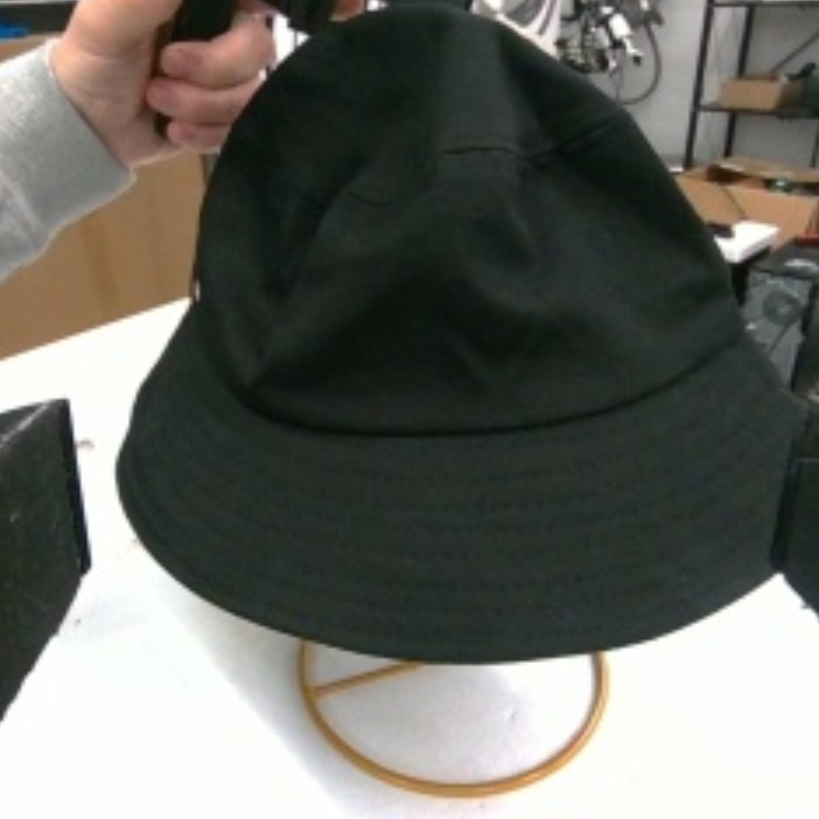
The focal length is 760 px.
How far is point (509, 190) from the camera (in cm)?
24.2
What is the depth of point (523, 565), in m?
0.227
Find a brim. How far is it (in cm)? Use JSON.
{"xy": [512, 547], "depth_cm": 23.0}
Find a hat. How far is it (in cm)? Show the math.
Pixel: (467, 421)
Edge pixels: (398, 654), (587, 86)
Apparent span = sqrt((587 - 398)**2 + (654 - 86)**2) = 599 px
Real span ~ 19.4 cm
Depth = focal length * real span / apparent span = 760 * 19.4 / 599 = 24.6 cm
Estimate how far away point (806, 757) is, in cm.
33.9
